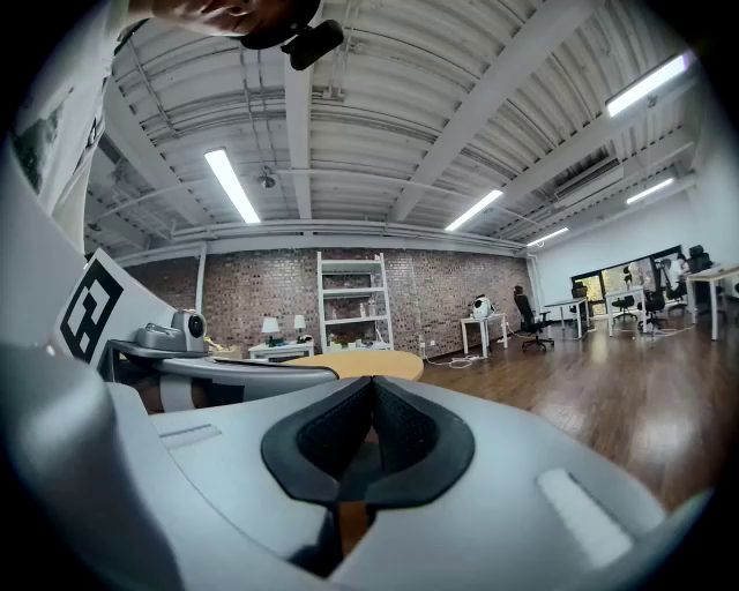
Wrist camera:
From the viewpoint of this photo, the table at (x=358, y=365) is 996 mm away.
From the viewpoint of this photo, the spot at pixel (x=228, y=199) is 2097 mm away.
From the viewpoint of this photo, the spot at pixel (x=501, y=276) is 4293 mm away.
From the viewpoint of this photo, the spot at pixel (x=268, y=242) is 2820 mm away.
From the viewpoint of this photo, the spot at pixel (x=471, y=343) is 3592 mm away.
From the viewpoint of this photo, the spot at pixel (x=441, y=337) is 3417 mm away.
